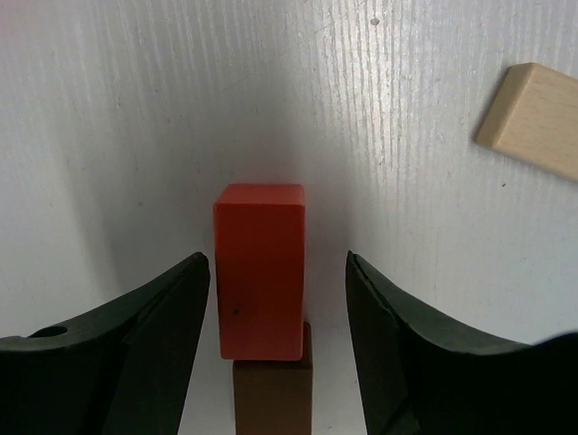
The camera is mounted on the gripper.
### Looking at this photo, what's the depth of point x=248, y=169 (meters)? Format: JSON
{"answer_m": 0.15}

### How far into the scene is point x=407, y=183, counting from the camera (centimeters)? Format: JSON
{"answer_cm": 15}

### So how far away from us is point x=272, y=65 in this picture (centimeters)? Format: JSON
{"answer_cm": 14}

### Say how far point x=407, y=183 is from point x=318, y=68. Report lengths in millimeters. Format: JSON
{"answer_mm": 55}

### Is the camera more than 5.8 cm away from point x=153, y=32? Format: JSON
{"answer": true}

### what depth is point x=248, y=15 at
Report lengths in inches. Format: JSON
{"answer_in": 5}

